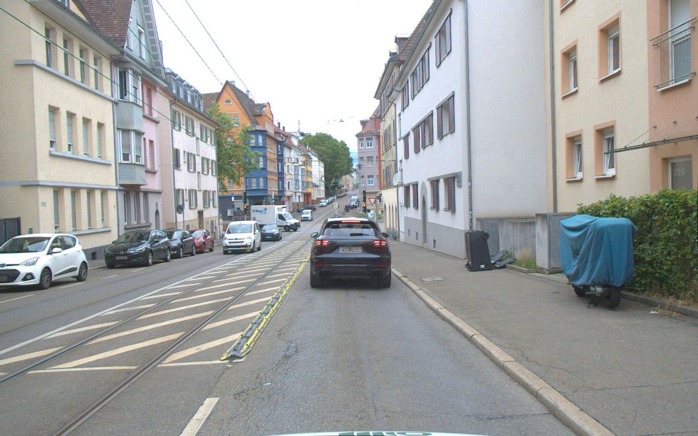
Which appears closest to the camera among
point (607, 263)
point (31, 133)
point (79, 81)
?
point (607, 263)

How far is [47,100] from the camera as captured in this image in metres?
24.4

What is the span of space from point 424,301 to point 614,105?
803 centimetres

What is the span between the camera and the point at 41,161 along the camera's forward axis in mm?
23615

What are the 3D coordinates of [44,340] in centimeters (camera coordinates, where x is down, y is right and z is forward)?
(177, -456, 863)

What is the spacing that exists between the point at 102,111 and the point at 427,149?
1679 centimetres

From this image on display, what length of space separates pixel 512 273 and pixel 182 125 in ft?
121

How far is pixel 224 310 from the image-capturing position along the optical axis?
11296mm

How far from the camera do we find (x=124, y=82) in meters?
33.2

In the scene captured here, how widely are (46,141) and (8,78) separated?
2.68 meters

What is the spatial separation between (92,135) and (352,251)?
68.3ft

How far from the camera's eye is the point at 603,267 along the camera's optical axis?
8565mm

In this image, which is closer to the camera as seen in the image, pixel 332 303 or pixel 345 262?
pixel 332 303

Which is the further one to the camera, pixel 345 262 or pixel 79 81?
pixel 79 81

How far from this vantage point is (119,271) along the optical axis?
74.7 ft

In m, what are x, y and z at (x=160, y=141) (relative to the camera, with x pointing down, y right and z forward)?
(-5.09, -14.26, 43.16)

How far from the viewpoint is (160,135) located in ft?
142

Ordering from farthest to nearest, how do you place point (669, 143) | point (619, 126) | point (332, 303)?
point (619, 126), point (669, 143), point (332, 303)

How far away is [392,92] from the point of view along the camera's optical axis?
40.1m

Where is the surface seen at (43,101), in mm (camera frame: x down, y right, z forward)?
(-4378, -12710, 23935)

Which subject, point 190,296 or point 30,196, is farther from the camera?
point 30,196

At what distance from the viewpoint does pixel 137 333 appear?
8994 mm

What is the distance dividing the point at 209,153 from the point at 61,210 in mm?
30975
